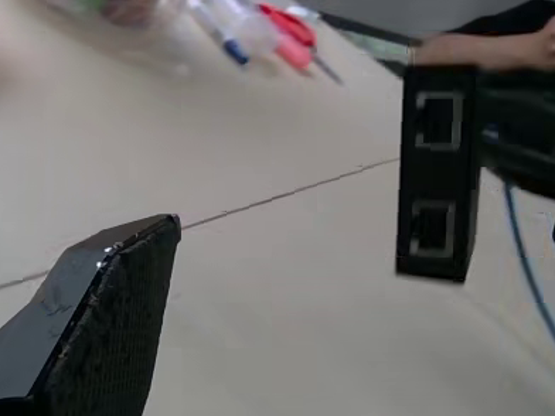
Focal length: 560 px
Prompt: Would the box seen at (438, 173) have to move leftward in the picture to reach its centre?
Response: Yes.

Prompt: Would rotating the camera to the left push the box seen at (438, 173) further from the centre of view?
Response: Yes.

